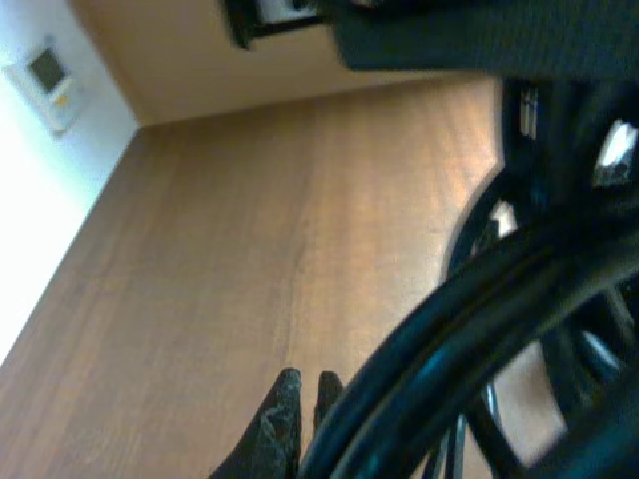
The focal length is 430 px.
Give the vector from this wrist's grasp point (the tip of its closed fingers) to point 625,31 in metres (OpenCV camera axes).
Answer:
(0.032, -0.055, -0.052)

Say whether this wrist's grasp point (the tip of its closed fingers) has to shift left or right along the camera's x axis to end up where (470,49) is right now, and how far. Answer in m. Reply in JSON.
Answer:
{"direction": "right", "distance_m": 0.025}

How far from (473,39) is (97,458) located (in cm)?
55.2

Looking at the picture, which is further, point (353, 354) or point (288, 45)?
point (288, 45)

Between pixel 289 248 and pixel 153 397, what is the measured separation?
260 mm

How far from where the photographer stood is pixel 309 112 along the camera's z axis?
0.872 metres

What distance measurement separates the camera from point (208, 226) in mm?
693

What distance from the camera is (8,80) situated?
2.131 ft

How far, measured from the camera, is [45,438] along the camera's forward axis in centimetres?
49.6

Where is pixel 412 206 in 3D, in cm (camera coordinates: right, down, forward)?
(13.5, -4.8, 63.2)

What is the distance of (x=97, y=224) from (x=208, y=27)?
42.6 centimetres

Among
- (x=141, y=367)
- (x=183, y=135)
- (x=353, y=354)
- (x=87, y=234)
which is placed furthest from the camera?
(x=183, y=135)

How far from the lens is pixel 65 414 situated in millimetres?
512

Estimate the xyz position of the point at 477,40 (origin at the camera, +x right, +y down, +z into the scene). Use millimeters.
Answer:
(24, -30, 65)

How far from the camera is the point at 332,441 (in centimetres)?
6.6

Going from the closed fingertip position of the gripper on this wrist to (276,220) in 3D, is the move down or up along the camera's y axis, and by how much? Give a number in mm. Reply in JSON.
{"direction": "up", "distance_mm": 64}

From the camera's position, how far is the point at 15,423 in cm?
51.6

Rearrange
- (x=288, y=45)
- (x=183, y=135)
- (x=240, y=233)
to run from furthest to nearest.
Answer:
(x=183, y=135) > (x=288, y=45) > (x=240, y=233)

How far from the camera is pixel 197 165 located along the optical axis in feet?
2.703

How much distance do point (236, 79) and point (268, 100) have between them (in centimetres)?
7.8

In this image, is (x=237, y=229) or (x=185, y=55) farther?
(x=185, y=55)

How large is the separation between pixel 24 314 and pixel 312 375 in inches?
17.96

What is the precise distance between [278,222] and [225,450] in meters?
0.332

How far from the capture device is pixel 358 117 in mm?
824

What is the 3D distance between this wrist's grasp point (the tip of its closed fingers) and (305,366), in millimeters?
413

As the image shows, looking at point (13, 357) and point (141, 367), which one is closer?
point (141, 367)

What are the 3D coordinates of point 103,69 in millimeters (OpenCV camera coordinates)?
(-437, -343, 865)
